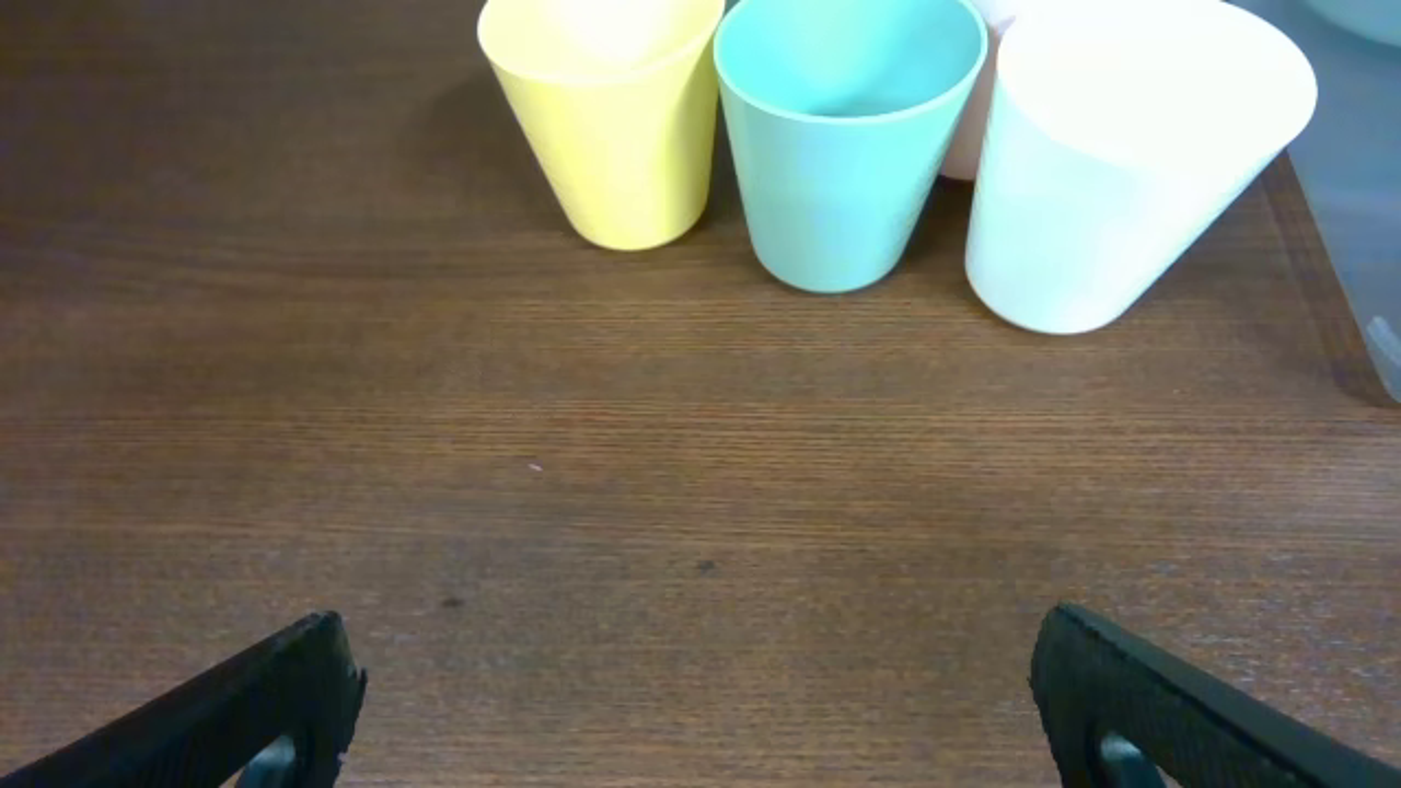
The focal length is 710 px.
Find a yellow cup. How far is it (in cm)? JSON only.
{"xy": [635, 200], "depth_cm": 25.2}
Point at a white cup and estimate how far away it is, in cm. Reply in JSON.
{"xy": [1154, 95], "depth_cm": 19.4}
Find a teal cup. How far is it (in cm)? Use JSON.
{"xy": [848, 73], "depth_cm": 24.6}
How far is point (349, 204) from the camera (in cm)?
30.9
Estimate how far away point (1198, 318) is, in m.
0.244
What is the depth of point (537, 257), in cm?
28.3
